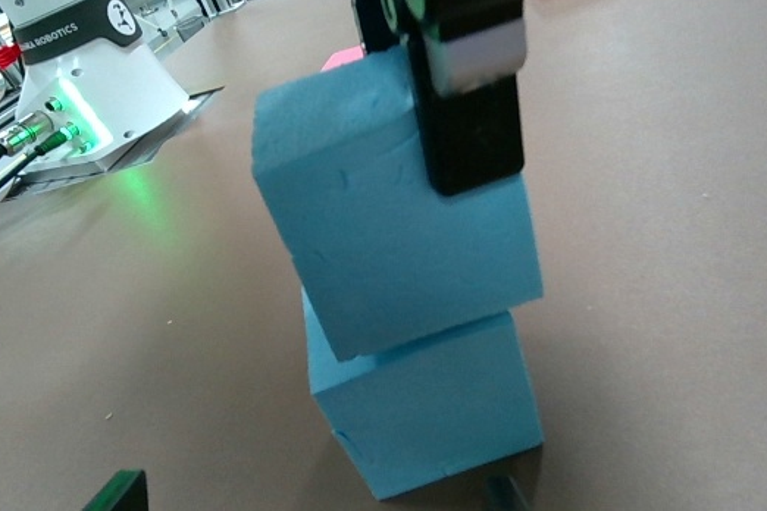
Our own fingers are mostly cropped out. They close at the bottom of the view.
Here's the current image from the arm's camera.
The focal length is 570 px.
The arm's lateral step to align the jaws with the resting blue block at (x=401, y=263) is 2.2cm to the right.
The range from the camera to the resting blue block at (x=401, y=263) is 14.3cm.
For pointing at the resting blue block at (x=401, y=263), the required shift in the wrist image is up.
